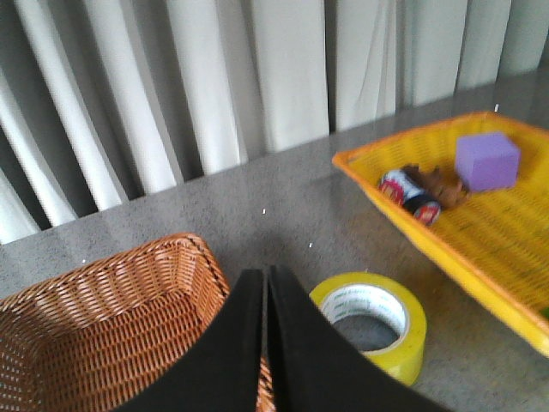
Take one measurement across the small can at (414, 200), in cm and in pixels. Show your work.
True span ≈ 9.1 cm
Edge pixels: (384, 175), (436, 219)
Apparent span = √((436 - 384)² + (219 - 175)²) = 68 px
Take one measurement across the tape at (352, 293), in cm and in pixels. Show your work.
True span ≈ 10.9 cm
Edge pixels: (338, 275), (422, 358)
Apparent span = √((422 - 338)² + (358 - 275)²) = 118 px
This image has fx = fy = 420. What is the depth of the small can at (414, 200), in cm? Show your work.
Distance from the camera = focal length × true span / apparent span = 420 × 9.1 / 68 = 56.2 cm
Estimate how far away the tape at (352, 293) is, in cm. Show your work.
Distance from the camera = focal length × true span / apparent span = 420 × 10.9 / 118 = 38.8 cm
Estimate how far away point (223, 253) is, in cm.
56.1
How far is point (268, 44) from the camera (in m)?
0.688
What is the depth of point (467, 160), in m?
0.579
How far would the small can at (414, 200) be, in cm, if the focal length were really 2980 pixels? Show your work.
Distance from the camera = focal length × true span / apparent span = 2980 × 9.1 / 68 = 398.8 cm
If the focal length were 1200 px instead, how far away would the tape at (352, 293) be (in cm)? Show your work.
Distance from the camera = focal length × true span / apparent span = 1200 × 10.9 / 118 = 110.8 cm
